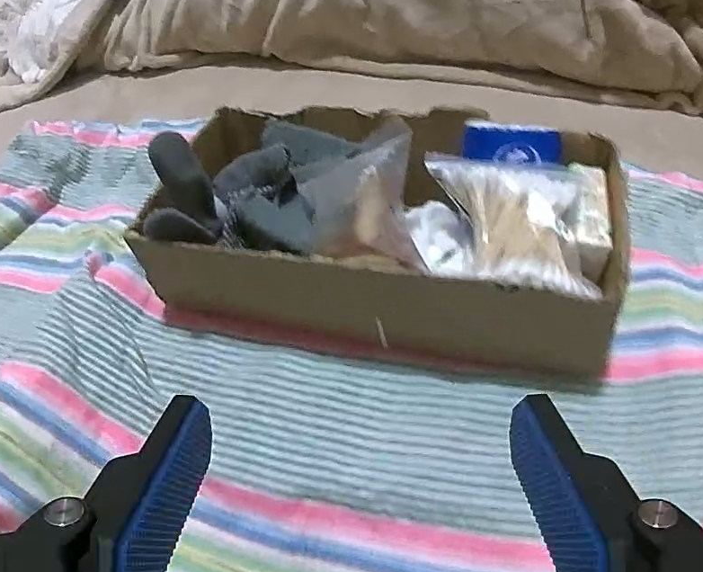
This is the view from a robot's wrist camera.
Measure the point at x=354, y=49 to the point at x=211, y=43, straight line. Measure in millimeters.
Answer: Roughly 179 mm.
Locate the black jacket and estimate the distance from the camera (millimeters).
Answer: I can't find the black jacket in this picture.
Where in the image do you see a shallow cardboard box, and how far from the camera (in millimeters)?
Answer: x=396, y=311, 258 mm
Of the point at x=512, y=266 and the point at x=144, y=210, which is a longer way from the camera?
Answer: The point at x=144, y=210 is the farther one.
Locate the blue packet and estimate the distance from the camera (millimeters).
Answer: x=511, y=147, 288 mm
